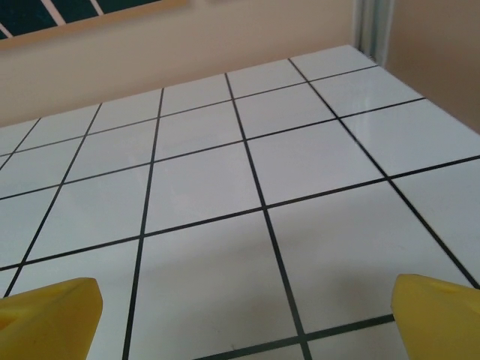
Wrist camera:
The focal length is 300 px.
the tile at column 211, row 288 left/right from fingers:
Left 0.021 m
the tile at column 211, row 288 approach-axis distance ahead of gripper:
0.071 m
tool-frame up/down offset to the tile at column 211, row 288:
Down 0.072 m
